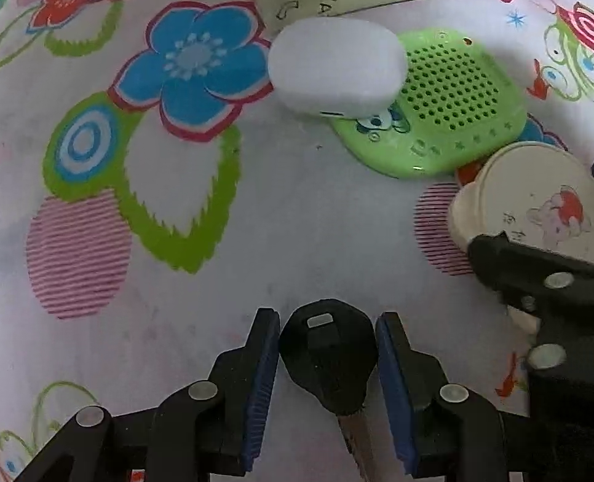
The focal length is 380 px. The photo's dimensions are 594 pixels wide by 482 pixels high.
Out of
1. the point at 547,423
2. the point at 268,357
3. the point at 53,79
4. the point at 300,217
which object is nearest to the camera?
the point at 547,423

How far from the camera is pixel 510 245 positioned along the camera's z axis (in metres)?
0.106

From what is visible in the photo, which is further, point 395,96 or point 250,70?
point 250,70

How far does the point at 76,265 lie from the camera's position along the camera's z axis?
0.138 metres

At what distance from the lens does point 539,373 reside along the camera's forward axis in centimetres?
5.9

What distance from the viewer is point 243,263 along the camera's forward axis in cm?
13.7

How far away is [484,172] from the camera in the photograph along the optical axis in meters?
0.134

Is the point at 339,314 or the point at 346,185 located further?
the point at 346,185

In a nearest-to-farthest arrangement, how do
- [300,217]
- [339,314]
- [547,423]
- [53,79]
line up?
[547,423]
[339,314]
[300,217]
[53,79]

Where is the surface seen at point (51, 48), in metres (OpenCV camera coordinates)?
(-0.156, -0.116, 0.176)

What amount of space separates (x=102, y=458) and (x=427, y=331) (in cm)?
11.0

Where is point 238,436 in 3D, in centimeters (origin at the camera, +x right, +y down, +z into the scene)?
(-1.2, 4.0, 6.9)

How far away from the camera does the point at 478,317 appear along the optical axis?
0.127 metres

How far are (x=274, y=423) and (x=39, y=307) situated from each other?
4.28 inches

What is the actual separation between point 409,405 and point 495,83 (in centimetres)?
14.7

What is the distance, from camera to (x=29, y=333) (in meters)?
0.130

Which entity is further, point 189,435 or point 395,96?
point 395,96

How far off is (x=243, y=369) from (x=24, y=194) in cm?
14.4

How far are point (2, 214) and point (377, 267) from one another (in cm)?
17.9

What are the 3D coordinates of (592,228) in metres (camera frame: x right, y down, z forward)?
(0.125, -0.004, 0.125)

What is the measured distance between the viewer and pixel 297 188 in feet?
0.471

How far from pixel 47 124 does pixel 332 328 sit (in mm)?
172

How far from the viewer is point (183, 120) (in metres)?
0.154
